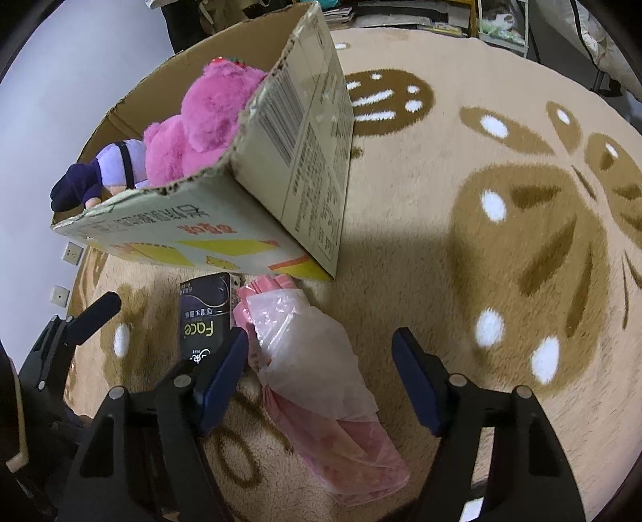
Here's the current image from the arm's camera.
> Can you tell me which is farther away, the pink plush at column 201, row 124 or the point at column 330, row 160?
The point at column 330, row 160
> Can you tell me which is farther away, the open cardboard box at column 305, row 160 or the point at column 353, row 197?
The point at column 353, row 197
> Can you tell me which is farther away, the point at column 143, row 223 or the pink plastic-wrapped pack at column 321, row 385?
The pink plastic-wrapped pack at column 321, row 385
